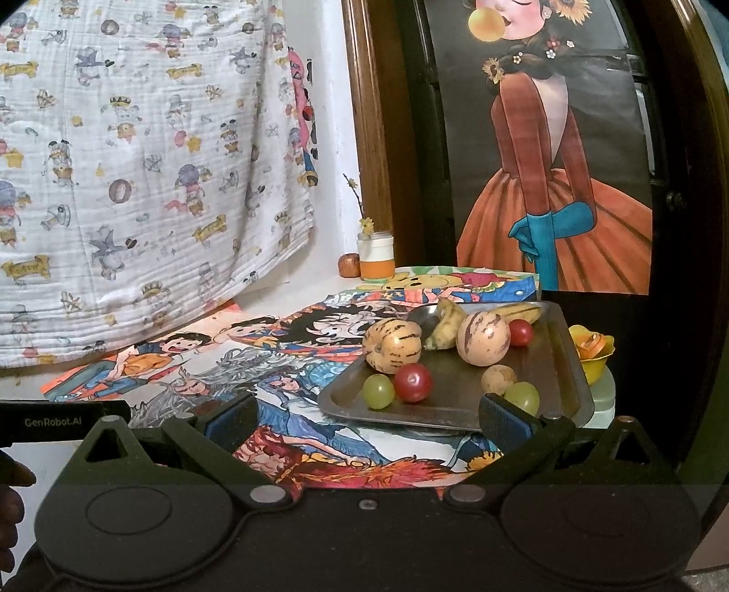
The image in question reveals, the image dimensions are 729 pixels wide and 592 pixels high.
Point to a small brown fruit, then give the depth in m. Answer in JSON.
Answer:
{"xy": [499, 379], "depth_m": 0.231}

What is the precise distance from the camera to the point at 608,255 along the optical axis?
0.755 meters

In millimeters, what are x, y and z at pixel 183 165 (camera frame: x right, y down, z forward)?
(-285, -229, 435)

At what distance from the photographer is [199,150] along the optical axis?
45.3 cm

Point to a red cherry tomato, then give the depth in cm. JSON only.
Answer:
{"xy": [413, 383], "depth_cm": 24.7}

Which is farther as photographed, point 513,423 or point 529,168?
point 529,168

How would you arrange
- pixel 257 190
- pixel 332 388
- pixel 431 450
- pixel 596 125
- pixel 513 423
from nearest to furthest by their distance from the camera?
pixel 513 423
pixel 431 450
pixel 332 388
pixel 257 190
pixel 596 125

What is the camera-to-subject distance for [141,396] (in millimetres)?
280

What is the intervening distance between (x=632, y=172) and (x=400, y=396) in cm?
90.6

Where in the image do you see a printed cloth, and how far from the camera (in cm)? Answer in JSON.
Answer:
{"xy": [137, 159], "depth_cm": 36.2}

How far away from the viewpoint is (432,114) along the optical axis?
34.18 inches

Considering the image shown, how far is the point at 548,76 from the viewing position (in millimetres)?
672

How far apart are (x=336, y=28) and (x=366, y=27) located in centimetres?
9.7

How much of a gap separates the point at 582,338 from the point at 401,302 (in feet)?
1.649

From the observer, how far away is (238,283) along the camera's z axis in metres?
0.569

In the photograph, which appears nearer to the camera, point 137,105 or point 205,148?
point 137,105

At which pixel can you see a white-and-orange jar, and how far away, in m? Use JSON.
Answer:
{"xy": [376, 255], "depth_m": 0.736}

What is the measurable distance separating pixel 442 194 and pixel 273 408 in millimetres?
850

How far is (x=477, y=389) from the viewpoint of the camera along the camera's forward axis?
0.861 ft

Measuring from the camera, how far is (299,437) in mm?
228

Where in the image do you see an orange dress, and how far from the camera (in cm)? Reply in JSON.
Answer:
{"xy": [551, 173], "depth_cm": 76.8}

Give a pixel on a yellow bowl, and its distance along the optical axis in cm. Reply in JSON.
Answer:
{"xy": [592, 358], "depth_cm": 63.4}

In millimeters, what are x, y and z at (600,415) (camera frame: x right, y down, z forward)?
(520, 228, 614)
